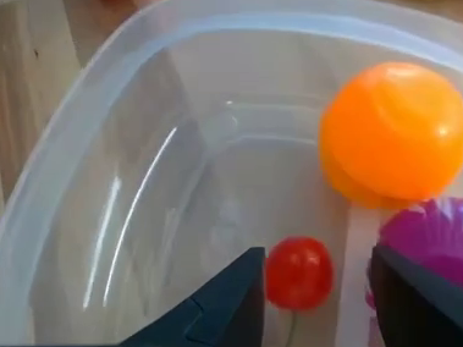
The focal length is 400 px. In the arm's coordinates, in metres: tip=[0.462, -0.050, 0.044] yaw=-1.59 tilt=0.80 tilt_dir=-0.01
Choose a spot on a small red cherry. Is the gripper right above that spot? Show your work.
Small red cherry: at (298, 274)
Where the gripper would land: (318, 285)
Gap right in the picture ≈ -0.007 m
Gap up in the picture ≈ 0.003 m
Picture right, in the arm's axes = (cos(yaw), sin(yaw)) = (cos(-1.59), sin(-1.59)) = (-0.019, -1.000)
Picture up, in the arm's axes = (-sin(yaw), cos(yaw)) = (1.000, -0.019)
Move = gap right × picture right + gap up × picture up = -0.007 × (-0.019, -1.000) + 0.003 × (1.000, -0.019) = (0.003, 0.007) m
Goal = tip + move = (0.462, -0.050) + (0.003, 0.007) = (0.465, -0.043) m
Length of the move = √(0.003² + 0.007²) = 0.008 m
Lined up (within 0.02 m)? 0.008 < 0.02, so yes
